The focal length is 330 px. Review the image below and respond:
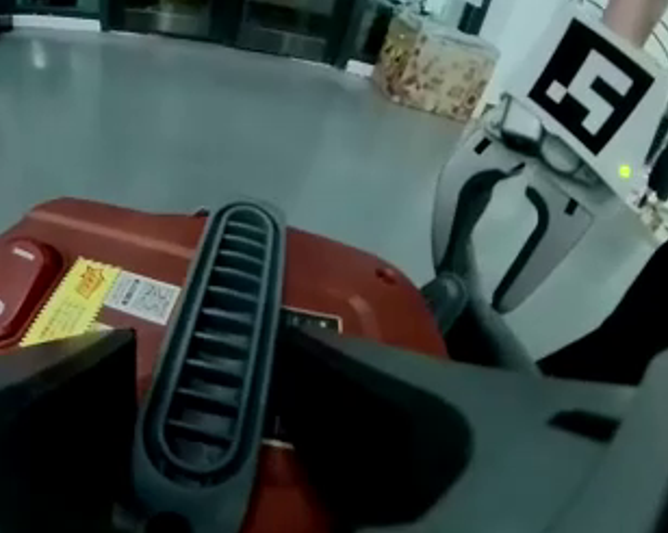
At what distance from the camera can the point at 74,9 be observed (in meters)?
1.239

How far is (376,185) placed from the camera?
45.49 inches

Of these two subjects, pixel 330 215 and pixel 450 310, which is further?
pixel 330 215

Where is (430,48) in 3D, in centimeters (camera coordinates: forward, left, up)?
(158.7, -60.1, 111.0)

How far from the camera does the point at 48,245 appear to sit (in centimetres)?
12.1

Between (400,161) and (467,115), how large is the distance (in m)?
0.966

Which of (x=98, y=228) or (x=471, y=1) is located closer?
(x=98, y=228)

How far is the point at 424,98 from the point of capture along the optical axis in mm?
1821

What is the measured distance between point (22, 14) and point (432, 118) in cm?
286.3

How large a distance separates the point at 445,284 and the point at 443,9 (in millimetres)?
2427

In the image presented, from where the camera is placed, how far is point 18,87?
76.4cm

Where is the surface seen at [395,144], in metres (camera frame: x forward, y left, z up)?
(1.446, -0.295, 0.523)

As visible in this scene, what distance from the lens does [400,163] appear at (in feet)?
4.376

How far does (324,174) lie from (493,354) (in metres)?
0.923

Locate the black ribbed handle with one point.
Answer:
[209,349]

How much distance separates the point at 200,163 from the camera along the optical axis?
0.899 meters

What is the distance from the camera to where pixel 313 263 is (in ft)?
0.612

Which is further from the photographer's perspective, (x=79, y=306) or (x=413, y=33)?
(x=413, y=33)
